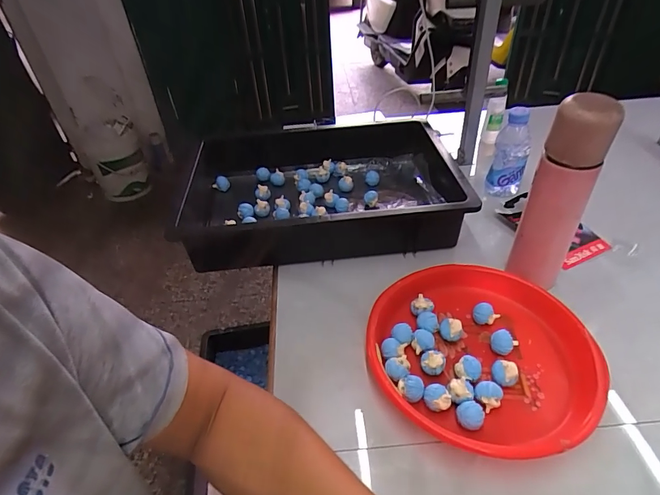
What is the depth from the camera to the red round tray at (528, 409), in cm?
48.1
